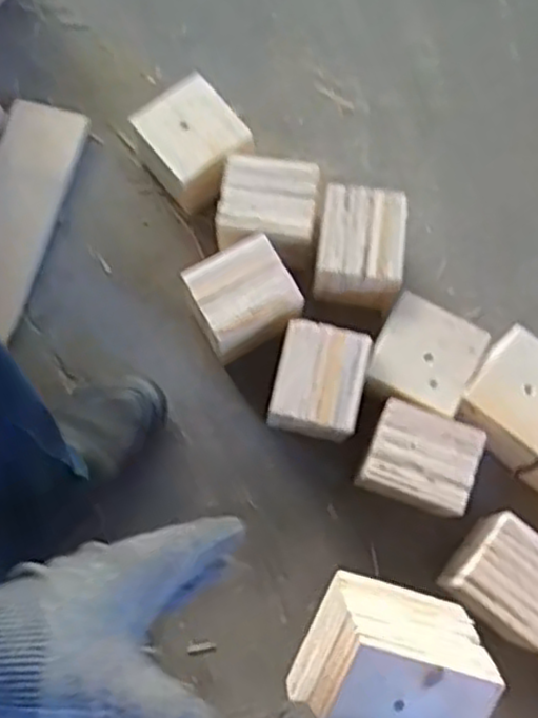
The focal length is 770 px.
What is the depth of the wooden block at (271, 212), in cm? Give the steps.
Edge pixels: (305, 162), (291, 269)
Actual size ≈ 11.3 cm
Apparent size = √((305 − 291)² + (269 − 162)²) = 108 px
Distance = focal length × actual size / apparent size = 770 × 11.3 / 108 = 80.6 cm
